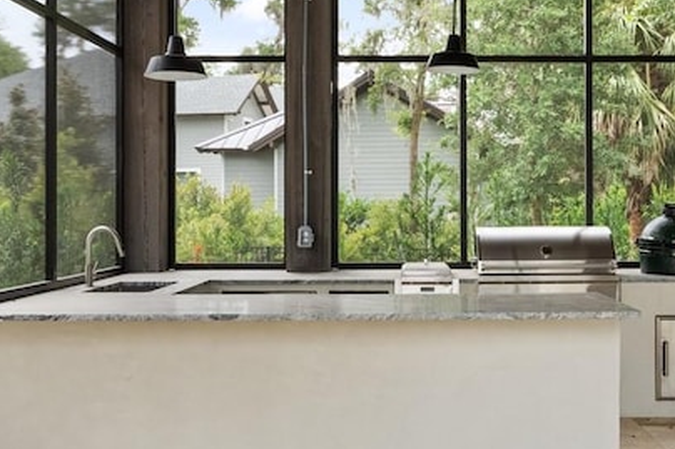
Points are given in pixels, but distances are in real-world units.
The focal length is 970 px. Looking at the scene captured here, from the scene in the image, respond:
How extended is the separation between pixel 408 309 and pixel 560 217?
2828 millimetres

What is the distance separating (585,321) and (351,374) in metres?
0.94

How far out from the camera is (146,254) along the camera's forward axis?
609 centimetres

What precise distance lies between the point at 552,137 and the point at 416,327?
2.86m

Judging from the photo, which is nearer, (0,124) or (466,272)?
(0,124)

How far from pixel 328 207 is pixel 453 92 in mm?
1094

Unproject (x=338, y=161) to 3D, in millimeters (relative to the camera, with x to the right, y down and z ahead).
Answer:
(7, -406, 6219)

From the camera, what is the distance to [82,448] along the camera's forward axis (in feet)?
12.6

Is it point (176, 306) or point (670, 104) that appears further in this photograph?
point (670, 104)

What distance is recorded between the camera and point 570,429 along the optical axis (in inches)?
146

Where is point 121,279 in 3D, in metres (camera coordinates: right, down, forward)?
(-1.23, 0.32, 5.58)

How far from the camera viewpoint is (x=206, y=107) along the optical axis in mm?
6274

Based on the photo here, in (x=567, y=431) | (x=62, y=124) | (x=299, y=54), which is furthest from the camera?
(x=299, y=54)

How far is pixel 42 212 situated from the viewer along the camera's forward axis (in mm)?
4714

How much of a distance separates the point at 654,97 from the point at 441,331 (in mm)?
3212

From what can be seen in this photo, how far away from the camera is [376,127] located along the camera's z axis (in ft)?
20.4

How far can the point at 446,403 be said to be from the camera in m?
3.73

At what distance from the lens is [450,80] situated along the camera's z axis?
616 cm

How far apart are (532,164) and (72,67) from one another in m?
2.86

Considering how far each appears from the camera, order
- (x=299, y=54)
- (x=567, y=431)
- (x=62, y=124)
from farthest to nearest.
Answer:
1. (x=299, y=54)
2. (x=62, y=124)
3. (x=567, y=431)

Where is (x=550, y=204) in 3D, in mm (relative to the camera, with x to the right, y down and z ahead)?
(1377, -130, 6179)

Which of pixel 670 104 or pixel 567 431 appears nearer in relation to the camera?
pixel 567 431

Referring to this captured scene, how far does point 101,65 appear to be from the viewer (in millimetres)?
5690
